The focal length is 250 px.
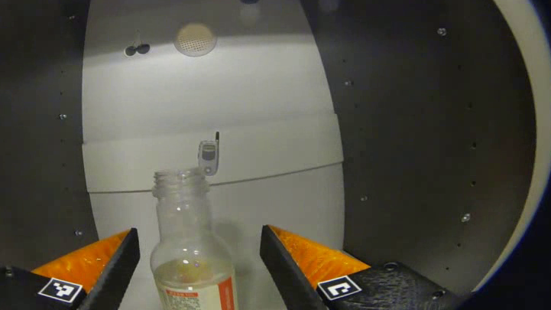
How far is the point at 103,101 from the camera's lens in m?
0.241

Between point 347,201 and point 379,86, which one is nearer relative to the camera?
point 379,86

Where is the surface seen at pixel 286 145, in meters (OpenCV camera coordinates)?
(0.013, -0.013, 0.294)

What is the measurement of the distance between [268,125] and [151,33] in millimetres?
213

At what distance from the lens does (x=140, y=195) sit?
9.84 inches

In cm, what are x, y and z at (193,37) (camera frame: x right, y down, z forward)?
(-10.1, -17.6, 26.9)

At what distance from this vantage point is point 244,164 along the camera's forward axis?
0.920 ft

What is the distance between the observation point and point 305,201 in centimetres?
30.1

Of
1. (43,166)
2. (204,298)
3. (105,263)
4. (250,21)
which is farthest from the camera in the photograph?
(250,21)

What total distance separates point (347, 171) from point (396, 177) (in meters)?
0.094

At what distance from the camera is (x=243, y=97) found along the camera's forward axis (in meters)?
0.284

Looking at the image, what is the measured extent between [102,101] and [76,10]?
16.7 centimetres

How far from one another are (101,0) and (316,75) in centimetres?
36.2

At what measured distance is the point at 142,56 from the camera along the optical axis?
0.828 ft

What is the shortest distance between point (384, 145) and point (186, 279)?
214mm

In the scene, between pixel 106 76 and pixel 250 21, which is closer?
pixel 106 76

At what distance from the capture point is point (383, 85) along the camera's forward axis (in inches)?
8.29

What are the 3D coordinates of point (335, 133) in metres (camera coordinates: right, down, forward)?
(0.080, -0.029, 0.311)

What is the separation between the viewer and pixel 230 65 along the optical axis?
0.922 feet

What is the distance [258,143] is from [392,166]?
15.4 centimetres

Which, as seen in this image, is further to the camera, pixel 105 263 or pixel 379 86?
pixel 379 86

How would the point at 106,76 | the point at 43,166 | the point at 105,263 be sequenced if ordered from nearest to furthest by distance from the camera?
1. the point at 105,263
2. the point at 43,166
3. the point at 106,76

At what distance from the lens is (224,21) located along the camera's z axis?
280 millimetres
